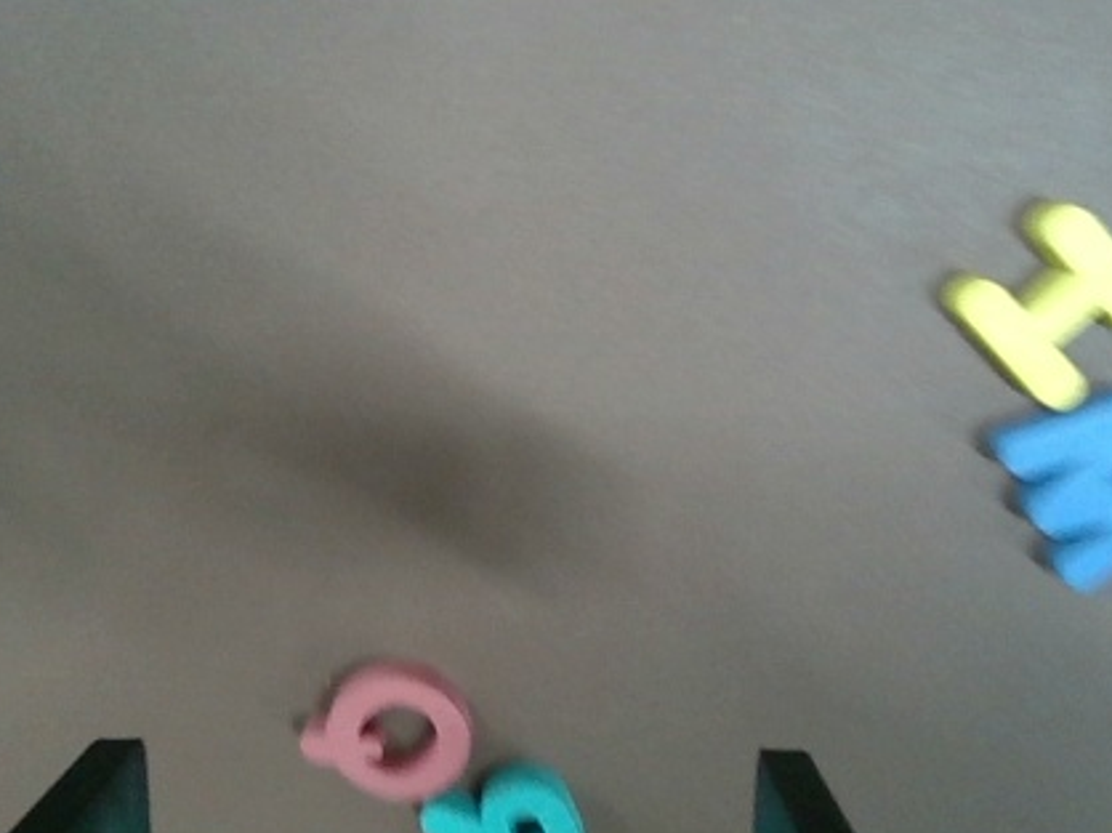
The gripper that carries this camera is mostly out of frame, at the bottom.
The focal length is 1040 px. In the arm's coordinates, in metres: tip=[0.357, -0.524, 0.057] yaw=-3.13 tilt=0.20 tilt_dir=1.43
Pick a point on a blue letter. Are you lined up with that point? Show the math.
Blue letter: at (1105, 504)
Going straight down, the gripper lands at: (481, 601)
Error right in the picture ≈ 0.129 m
Error up in the picture ≈ 0.026 m
Picture right, in the arm's axes = (cos(yaw), sin(yaw)) = (cos(-3.13), sin(-3.13)) = (-1.000, -0.012)
Picture up, in the arm's axes = (-sin(yaw), cos(yaw)) = (0.012, -1.000)
Move = error right × picture right + error up × picture up = 0.129 × (-1.000, -0.012) + 0.026 × (0.012, -1.000) = (-0.129, -0.028) m
New position = tip + move = (0.357, -0.524) + (-0.129, -0.028) = (0.228, -0.552) m
Distance to move = √((-0.129)² + (-0.028)²) = 0.132 m
Lined up (within 0.02 m)? 0.132 ≥ 0.02, so no
